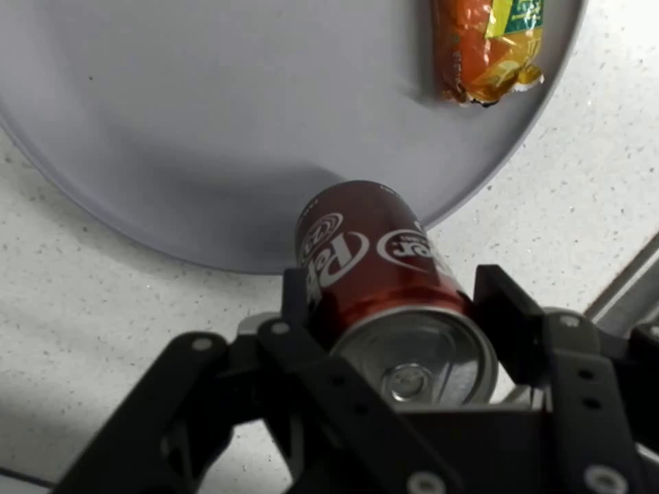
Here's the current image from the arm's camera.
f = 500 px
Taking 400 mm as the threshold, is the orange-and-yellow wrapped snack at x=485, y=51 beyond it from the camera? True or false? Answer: false
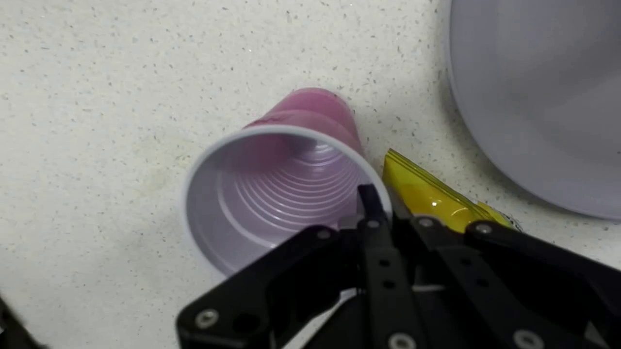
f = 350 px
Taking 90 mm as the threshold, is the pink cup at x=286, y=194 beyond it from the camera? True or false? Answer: true
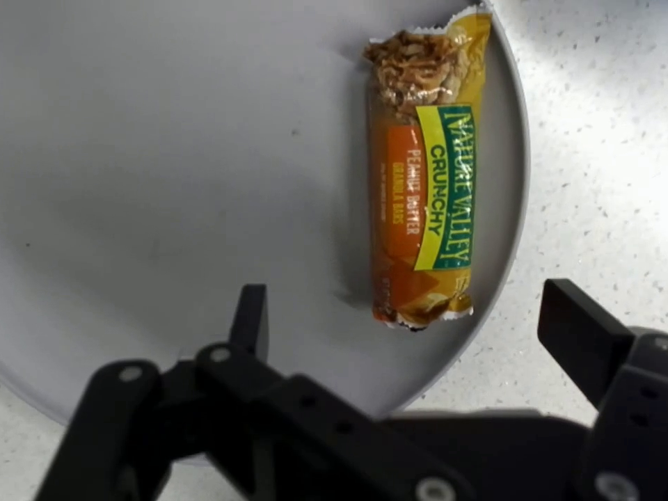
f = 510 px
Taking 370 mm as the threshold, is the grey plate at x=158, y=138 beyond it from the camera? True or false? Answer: false
